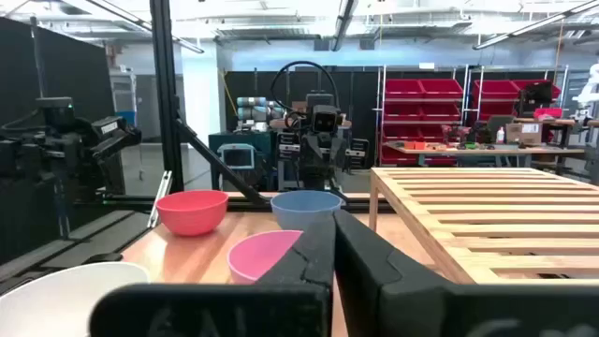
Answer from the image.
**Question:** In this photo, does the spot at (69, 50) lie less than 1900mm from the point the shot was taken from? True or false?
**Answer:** False

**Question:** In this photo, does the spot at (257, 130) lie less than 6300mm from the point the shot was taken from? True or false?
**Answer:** True

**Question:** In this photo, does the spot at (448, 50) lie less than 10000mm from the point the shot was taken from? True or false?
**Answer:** True

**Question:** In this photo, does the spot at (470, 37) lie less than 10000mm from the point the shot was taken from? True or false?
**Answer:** True

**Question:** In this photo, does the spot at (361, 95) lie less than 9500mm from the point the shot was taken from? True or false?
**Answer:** True

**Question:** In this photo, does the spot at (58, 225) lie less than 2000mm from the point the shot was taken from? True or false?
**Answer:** False

